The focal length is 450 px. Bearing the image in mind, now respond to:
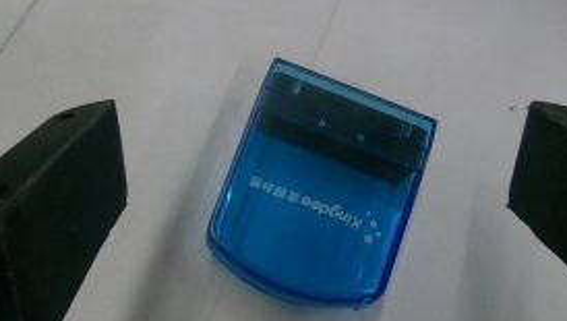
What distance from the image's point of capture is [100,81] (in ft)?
0.47

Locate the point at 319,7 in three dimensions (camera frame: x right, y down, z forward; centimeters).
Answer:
(1.3, -5.5, 16.2)

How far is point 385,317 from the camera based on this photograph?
12.9 cm

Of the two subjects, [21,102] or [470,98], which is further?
[470,98]

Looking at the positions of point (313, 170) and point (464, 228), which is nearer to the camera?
point (313, 170)

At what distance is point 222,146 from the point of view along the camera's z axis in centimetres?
14.1

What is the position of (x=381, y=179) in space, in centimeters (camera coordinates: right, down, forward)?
(2.7, 0.5, 12.2)

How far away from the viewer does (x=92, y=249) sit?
0.08 metres

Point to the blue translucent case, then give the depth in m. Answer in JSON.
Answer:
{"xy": [321, 193], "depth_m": 0.118}

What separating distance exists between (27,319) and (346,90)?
0.307ft

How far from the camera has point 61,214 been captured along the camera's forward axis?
7.1 cm

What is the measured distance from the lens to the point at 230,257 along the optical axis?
11.2cm

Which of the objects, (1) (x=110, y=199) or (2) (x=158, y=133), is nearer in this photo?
(1) (x=110, y=199)

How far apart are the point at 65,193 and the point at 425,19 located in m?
0.14

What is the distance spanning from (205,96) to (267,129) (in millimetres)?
33

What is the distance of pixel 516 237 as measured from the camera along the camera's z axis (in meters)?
0.14

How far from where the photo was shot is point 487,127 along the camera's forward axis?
154mm

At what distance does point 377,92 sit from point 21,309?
0.12 metres
